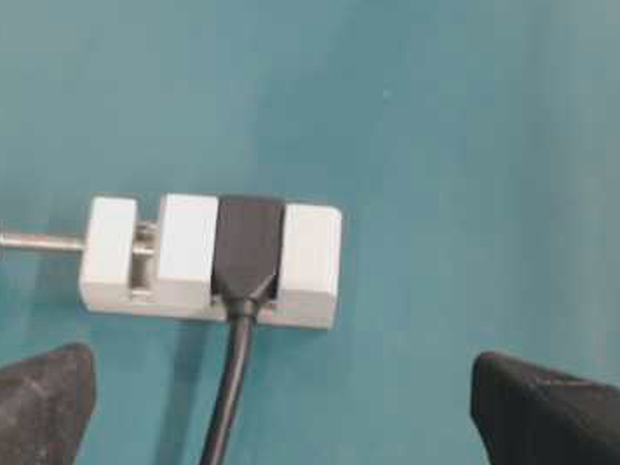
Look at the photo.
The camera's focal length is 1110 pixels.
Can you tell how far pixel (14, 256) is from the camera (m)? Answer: approx. 0.289 m
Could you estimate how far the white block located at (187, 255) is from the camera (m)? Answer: approx. 0.262 m
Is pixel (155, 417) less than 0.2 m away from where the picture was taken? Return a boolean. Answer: false
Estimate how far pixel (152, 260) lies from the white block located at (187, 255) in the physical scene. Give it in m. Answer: approx. 0.012 m
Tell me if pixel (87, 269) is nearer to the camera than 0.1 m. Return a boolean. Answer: false
